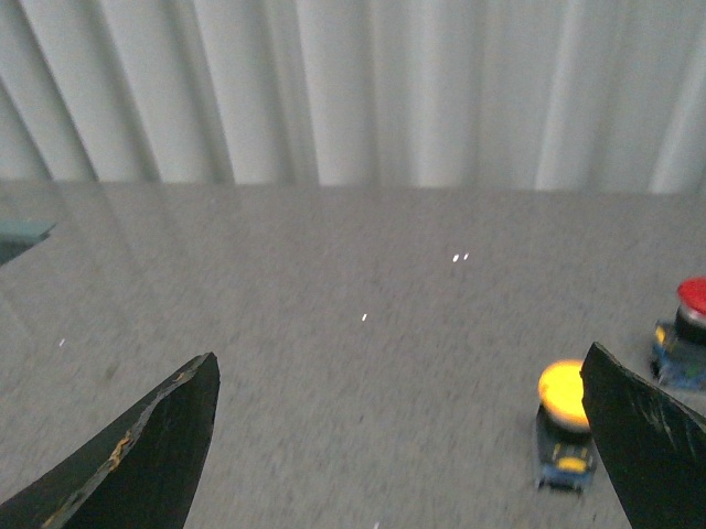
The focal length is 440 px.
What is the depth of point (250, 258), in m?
0.503
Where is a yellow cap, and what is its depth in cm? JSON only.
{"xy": [559, 388], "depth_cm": 22.1}
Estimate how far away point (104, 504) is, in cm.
6.1
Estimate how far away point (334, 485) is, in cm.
26.8
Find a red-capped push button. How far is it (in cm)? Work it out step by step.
Position in the image: (692, 291)
Opposite edges: (691, 278), (691, 309)
Apparent size = 309 - 278 = 31 px
Physical size ~ 2.0 cm
Distance from the camera = focal length * physical size / apparent size = 440 * 2.0 / 31 = 28.4 cm
